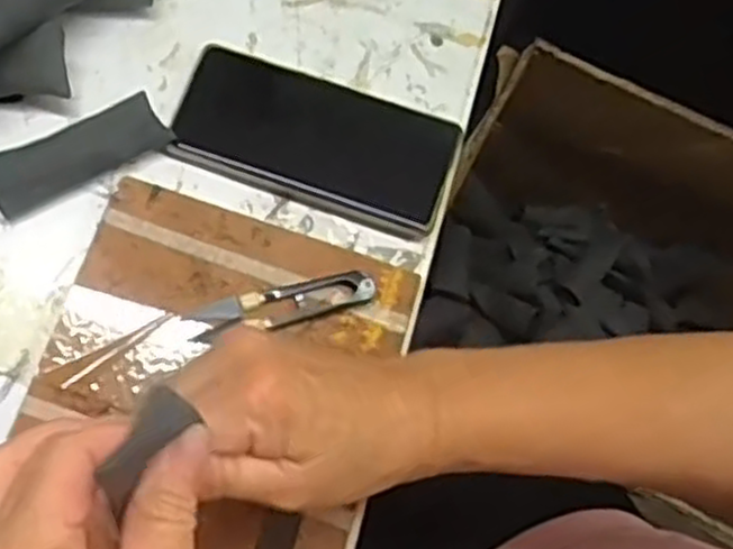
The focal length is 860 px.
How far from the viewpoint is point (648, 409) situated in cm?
34.9

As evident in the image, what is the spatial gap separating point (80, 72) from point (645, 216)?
0.738 metres

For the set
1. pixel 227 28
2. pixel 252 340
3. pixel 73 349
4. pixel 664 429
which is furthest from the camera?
pixel 227 28

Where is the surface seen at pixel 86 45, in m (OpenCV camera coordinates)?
(-0.169, -0.138, 0.493)

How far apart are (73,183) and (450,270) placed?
609 mm

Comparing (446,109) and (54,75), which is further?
(446,109)

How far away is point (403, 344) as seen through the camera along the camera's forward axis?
0.471 meters

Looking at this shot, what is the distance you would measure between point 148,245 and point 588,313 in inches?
26.04

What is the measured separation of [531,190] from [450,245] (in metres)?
0.112

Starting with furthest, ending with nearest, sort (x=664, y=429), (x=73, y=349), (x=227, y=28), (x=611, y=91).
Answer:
(x=611, y=91) > (x=227, y=28) > (x=73, y=349) > (x=664, y=429)

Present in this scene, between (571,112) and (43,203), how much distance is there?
61.2cm

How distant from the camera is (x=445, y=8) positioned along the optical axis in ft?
1.758

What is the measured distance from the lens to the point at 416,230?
0.486m

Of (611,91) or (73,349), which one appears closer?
(73,349)

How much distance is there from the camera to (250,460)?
296mm

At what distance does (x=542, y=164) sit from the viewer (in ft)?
3.242

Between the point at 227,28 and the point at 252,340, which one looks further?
the point at 227,28

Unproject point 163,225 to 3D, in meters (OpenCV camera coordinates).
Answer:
(-0.112, -0.027, 0.463)

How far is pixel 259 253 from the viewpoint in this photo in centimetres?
46.6

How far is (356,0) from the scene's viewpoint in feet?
1.736

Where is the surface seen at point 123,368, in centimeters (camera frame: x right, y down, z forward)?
(-12.6, 4.9, 43.7)

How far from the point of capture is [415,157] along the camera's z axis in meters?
0.498

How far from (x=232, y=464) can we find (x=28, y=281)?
216 millimetres
